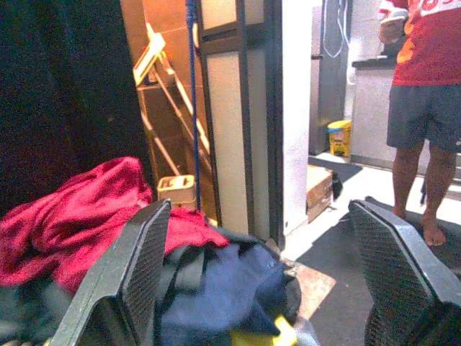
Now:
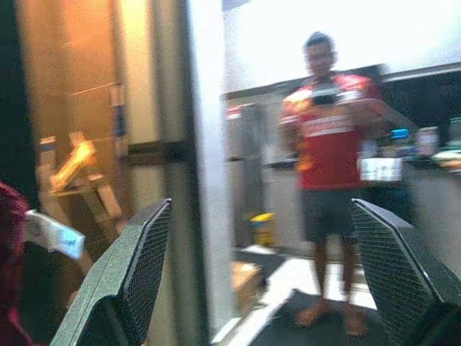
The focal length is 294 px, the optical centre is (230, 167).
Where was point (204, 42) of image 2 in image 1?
out of view
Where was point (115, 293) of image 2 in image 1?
on the gripper
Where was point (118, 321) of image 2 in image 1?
on the gripper
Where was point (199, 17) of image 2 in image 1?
out of view
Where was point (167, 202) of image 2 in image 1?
on the gripper
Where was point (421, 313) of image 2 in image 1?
on the gripper
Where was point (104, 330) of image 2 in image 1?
on the gripper
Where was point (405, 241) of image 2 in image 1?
on the gripper
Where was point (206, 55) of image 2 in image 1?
out of view
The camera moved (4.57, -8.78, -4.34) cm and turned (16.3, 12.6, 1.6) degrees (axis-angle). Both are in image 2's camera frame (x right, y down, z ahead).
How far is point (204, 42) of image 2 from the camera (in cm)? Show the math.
In image 1: out of view, so can't triangulate
Depth ~ 110.0 cm
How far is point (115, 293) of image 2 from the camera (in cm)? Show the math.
In image 1: it moves with the camera, so can't triangulate
Depth ~ 6.8 cm
